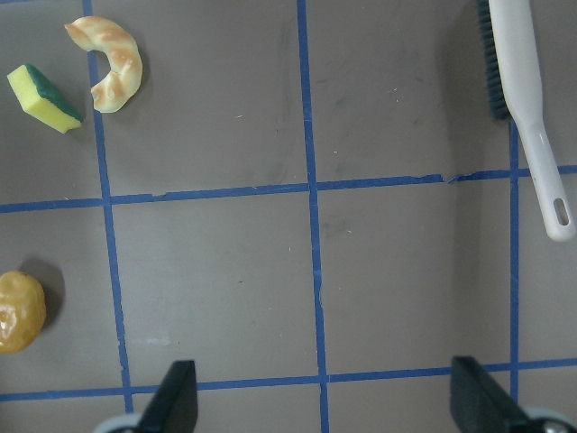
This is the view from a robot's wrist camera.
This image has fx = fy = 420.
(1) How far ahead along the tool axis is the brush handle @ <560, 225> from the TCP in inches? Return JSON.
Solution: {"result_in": 10.1}
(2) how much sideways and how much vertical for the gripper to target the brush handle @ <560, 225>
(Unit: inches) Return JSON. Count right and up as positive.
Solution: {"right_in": 9.9, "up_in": 1.0}
